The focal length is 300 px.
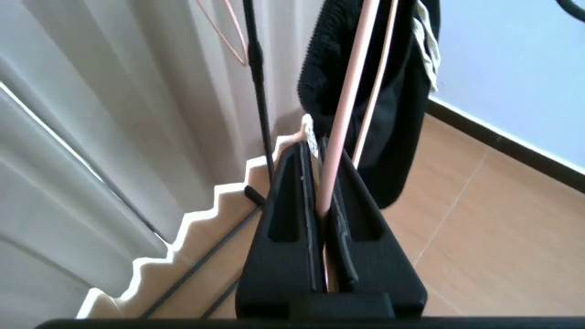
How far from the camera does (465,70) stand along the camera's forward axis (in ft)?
4.463

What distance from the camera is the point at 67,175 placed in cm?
70.3

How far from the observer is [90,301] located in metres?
1.068

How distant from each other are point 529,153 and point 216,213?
56.18 inches

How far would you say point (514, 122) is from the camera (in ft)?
4.404

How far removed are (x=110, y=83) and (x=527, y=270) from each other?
145.1 centimetres

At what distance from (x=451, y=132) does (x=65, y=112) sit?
1.588 metres

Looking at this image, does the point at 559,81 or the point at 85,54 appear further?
the point at 559,81

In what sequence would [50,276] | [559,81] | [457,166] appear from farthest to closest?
1. [457,166]
2. [559,81]
3. [50,276]

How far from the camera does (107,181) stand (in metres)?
0.798

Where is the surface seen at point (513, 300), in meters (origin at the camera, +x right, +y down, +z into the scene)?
(0.775, 0.466, 1.019)

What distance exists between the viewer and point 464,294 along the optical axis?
3.426 feet

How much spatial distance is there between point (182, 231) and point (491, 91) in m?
1.489

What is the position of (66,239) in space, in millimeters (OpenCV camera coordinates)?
(-606, 202, 803)

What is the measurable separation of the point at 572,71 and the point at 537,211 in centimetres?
54.9

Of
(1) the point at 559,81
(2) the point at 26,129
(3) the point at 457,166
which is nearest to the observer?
(2) the point at 26,129

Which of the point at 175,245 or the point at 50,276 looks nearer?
the point at 50,276

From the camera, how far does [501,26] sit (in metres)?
1.161

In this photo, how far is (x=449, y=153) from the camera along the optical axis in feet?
4.726

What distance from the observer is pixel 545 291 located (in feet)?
3.364

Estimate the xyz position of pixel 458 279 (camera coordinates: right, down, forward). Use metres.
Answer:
(0.619, 0.415, 1.079)

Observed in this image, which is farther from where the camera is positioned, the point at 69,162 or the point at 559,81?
the point at 559,81

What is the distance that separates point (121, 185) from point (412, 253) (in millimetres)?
1045
